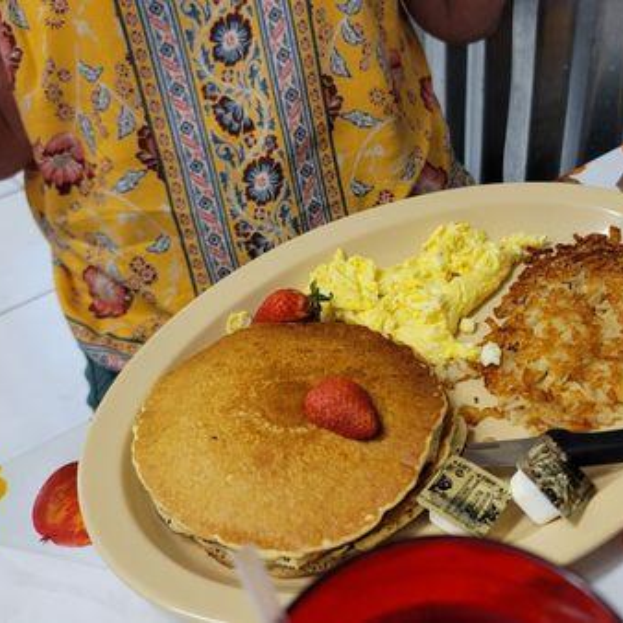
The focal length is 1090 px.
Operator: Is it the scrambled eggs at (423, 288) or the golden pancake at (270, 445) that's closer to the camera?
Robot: golden pancake
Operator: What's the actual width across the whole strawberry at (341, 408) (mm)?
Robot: 27
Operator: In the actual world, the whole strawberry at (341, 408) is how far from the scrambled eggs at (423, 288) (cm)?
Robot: 15
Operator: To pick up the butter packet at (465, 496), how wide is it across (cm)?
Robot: 3
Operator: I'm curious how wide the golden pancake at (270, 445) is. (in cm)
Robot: 16
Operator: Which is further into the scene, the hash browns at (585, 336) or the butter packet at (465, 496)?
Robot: hash browns
